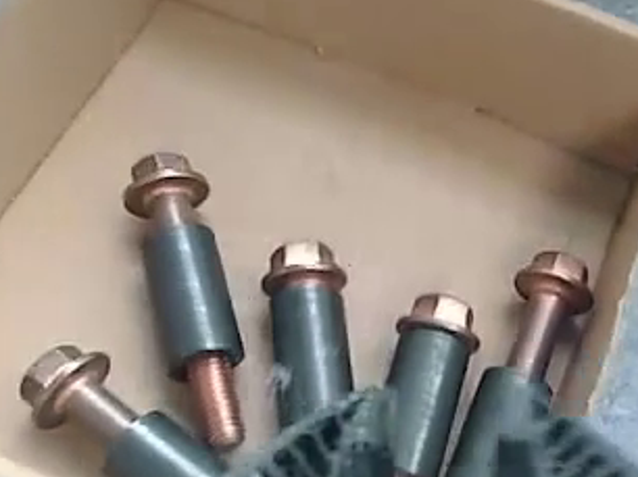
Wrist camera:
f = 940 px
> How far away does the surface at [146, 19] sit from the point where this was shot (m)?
about 0.284 meters
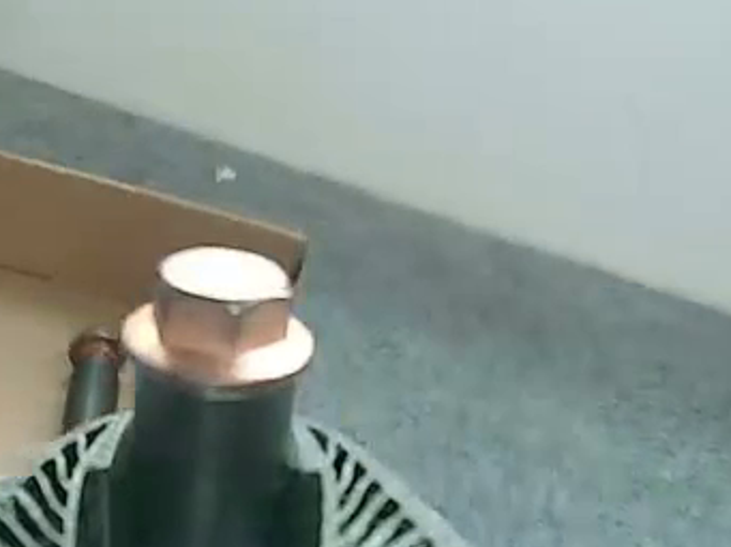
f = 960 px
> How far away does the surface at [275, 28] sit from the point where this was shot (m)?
about 0.477 meters
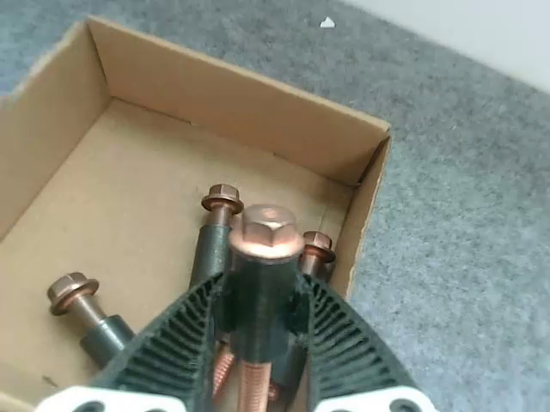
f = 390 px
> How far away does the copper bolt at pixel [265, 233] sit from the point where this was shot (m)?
about 0.101 meters
